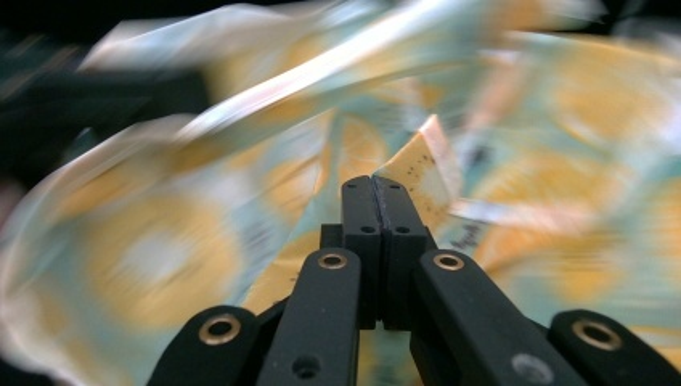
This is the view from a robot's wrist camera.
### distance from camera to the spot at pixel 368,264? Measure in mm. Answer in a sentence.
The spot at pixel 368,264 sits 79 mm from the camera.

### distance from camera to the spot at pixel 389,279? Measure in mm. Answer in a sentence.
The spot at pixel 389,279 sits 79 mm from the camera.

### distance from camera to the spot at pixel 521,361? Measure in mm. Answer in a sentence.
The spot at pixel 521,361 sits 47 mm from the camera.

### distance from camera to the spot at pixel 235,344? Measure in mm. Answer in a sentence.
The spot at pixel 235,344 sits 52 mm from the camera.

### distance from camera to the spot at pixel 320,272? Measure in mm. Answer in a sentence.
The spot at pixel 320,272 sits 68 mm from the camera.

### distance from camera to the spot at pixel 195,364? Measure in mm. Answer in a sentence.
The spot at pixel 195,364 sits 49 mm from the camera.

